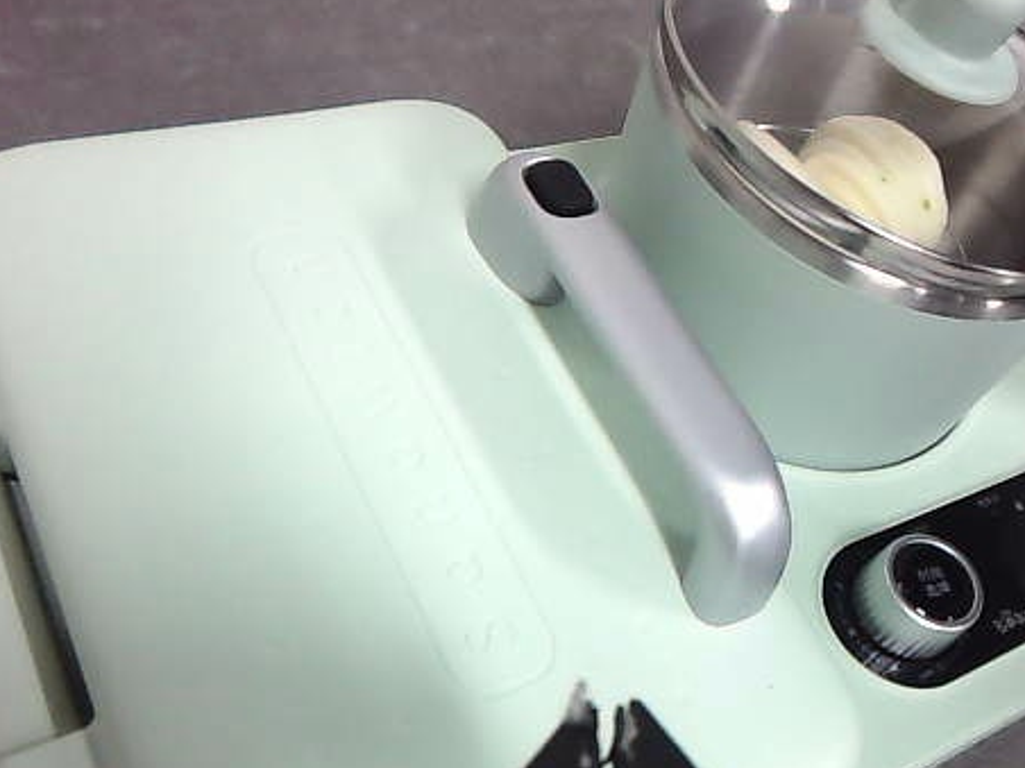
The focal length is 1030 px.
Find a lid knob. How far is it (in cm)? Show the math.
Pixel: (942, 35)
Edges: (869, 1), (1014, 30)
Span in pixels = √((1014 − 869)² + (30 − 1)²) = 148 px
Physical span ≈ 4.0 cm
Depth = focal length × physical span / span in pixels = 1030 × 4.0 / 148 = 27.8 cm
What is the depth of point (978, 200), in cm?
37.2
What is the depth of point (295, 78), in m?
0.458
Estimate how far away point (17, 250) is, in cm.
27.1
